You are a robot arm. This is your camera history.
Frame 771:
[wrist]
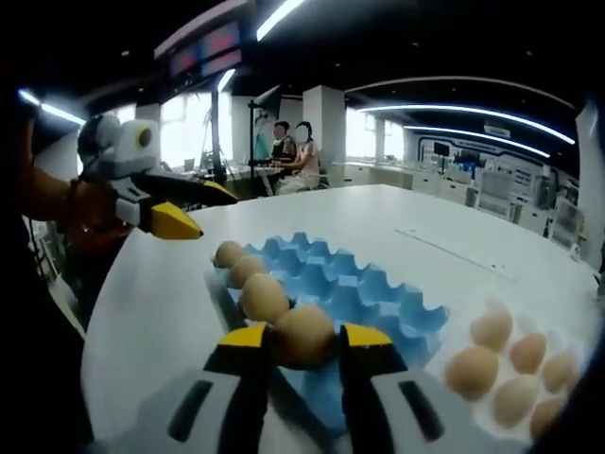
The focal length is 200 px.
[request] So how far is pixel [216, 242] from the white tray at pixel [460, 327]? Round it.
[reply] 0.38 m.
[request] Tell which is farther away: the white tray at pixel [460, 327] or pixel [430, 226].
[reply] Pixel [430, 226].
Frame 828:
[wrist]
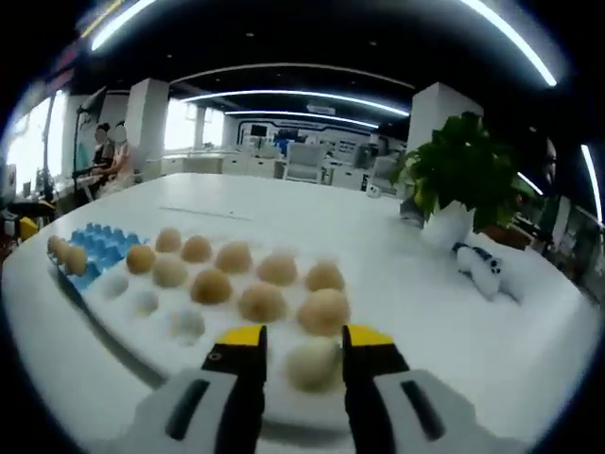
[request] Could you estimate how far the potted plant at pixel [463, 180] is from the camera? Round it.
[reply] 0.30 m.
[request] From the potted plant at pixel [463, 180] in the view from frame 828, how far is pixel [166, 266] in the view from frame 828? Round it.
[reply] 0.50 m.
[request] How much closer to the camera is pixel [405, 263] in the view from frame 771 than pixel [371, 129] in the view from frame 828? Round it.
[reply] 5.39 m.
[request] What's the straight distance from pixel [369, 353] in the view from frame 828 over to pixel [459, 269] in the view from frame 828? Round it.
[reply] 0.37 m.
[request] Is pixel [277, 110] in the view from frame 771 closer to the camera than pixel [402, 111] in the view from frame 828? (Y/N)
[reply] Y.
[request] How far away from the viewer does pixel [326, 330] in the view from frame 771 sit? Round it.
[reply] 0.11 m.
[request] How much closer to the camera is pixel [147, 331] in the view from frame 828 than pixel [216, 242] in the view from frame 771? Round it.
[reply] 0.24 m.
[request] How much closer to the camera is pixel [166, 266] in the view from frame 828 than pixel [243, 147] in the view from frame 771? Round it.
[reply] 3.99 m.
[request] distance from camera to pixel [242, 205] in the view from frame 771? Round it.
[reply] 0.59 m.
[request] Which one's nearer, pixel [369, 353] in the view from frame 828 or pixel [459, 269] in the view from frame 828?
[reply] Pixel [369, 353] in the view from frame 828.
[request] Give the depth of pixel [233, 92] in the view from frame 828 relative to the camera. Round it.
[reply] 4.06 m.
